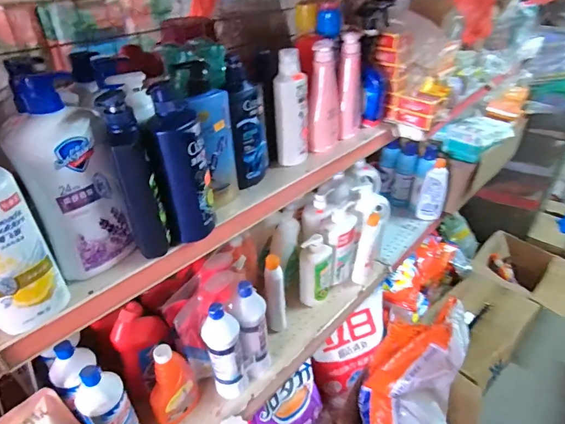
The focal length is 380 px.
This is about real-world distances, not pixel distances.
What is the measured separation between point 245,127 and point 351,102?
0.313 meters

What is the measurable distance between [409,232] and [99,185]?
3.476 ft

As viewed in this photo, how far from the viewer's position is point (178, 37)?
781 millimetres

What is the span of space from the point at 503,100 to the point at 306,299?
1015 mm

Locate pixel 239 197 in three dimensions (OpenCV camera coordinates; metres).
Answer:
(-0.078, -0.025, 0.681)

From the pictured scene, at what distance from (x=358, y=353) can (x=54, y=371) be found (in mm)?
865

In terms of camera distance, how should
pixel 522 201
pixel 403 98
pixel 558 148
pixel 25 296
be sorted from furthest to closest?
pixel 558 148, pixel 522 201, pixel 403 98, pixel 25 296

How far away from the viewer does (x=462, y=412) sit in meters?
1.098

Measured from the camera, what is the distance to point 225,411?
2.621 feet

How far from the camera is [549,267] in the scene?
155.0cm

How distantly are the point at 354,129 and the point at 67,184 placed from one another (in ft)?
2.103

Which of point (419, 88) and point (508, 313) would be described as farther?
point (508, 313)

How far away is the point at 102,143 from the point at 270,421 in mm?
832

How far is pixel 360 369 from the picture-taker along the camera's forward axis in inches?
46.42

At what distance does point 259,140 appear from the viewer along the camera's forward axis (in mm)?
692

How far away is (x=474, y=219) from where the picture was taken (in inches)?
70.95

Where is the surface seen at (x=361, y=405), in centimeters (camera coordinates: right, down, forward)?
(22.4, 55.3, 105.1)

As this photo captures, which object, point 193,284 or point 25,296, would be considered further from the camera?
point 193,284

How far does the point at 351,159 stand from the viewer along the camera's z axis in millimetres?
856

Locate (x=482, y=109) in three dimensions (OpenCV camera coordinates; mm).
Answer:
(705, -358, 1356)

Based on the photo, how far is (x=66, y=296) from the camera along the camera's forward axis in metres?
0.474

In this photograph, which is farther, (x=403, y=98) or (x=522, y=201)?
(x=522, y=201)

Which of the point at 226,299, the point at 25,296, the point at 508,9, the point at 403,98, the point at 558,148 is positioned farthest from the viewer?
the point at 558,148
